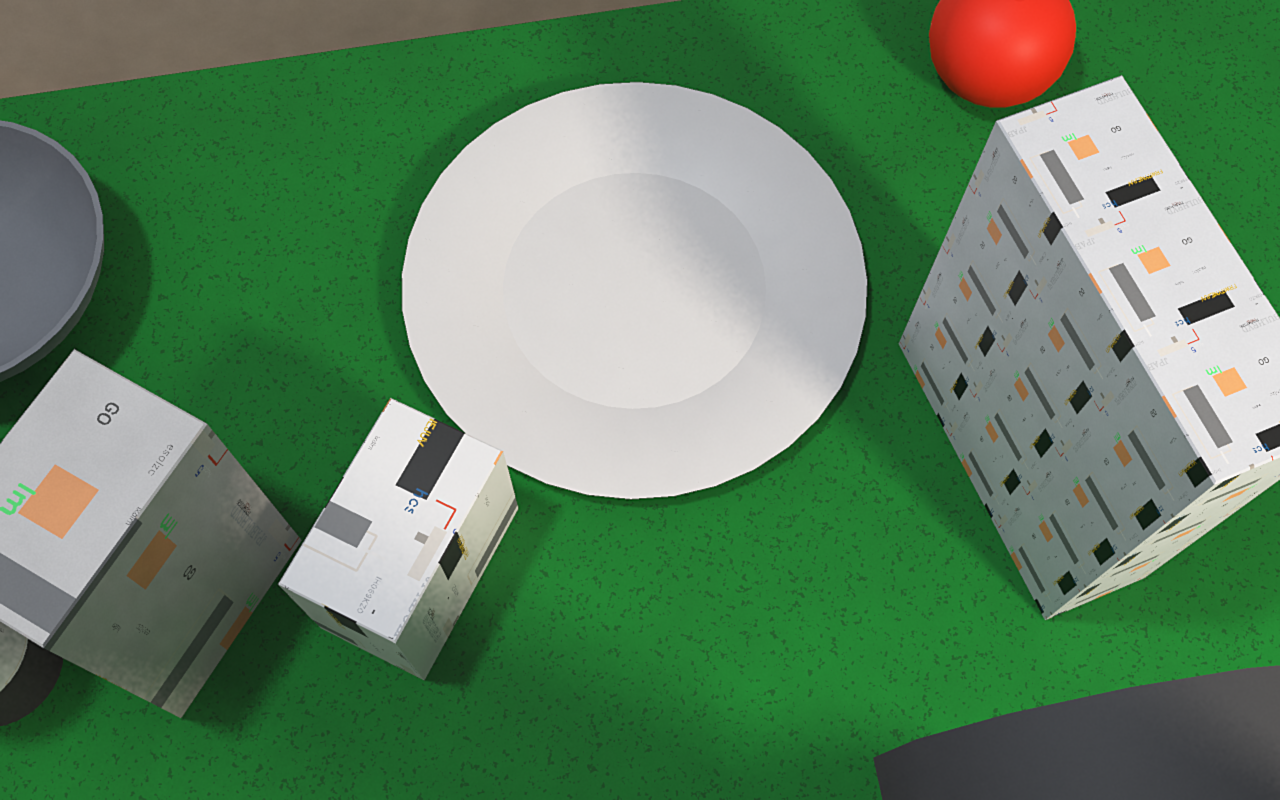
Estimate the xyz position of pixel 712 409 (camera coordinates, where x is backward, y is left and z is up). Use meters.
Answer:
(-0.665, -0.036, -0.005)

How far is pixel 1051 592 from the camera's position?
0.614 meters

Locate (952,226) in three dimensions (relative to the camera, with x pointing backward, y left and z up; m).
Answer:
(-0.572, -0.132, 0.073)

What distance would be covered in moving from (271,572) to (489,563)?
3.97 inches

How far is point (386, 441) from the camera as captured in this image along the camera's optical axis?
22.75 inches

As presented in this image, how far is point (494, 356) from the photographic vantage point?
67.4 centimetres

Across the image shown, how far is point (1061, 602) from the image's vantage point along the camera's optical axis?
60.7 cm

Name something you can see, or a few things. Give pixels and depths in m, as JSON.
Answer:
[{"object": "box", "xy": [130, 535], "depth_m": 0.490}]

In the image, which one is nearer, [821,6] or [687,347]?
[687,347]

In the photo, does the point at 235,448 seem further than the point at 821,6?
No

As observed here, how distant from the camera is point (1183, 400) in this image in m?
0.459

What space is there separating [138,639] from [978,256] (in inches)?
14.65

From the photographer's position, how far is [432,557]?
0.559m

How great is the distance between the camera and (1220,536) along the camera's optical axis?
2.132ft

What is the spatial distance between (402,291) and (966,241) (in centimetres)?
28.1

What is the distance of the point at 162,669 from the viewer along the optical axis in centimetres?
57.1

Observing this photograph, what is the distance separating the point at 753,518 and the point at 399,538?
7.04 inches

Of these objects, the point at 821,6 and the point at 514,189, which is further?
the point at 821,6
